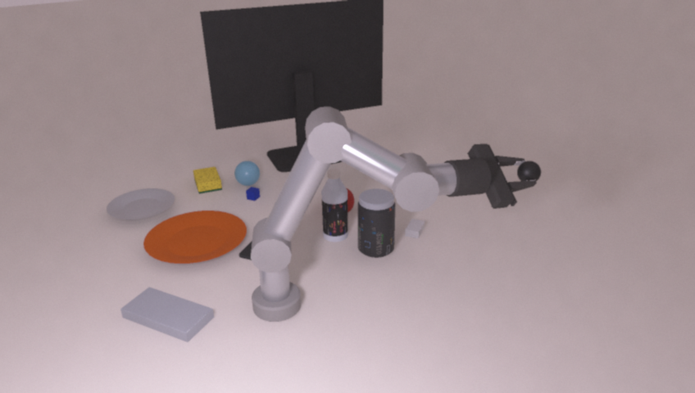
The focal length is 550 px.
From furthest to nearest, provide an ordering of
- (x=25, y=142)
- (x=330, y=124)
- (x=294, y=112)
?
(x=25, y=142) > (x=294, y=112) > (x=330, y=124)

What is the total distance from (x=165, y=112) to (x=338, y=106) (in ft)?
2.70

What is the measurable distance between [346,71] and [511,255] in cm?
77.1

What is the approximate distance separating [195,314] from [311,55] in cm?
87.6

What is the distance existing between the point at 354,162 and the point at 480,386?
1.407 ft

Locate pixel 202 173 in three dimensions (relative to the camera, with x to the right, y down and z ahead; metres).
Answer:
(-0.420, -0.065, 1.591)

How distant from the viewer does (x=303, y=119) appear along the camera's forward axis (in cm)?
167.2

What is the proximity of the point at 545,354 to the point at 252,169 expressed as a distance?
917 mm

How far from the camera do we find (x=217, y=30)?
1.49 m

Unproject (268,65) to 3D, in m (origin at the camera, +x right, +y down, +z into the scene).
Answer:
(-0.228, -0.377, 1.586)

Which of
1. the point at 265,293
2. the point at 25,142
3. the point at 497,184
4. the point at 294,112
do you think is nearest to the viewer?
the point at 497,184

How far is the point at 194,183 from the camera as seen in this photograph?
160.7cm

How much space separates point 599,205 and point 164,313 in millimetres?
1111

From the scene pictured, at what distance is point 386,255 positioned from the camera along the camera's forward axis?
49.35 inches

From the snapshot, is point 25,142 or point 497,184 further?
point 25,142

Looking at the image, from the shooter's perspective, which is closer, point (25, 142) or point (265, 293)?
point (265, 293)

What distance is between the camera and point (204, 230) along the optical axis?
136.6cm

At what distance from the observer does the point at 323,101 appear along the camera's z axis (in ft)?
5.58

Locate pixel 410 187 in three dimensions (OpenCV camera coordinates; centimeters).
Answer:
(10.2, -1.4, 89.5)

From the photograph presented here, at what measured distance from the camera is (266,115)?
1.65 metres

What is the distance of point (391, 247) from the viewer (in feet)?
4.12

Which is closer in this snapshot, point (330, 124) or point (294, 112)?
point (330, 124)

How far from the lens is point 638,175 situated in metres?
1.61
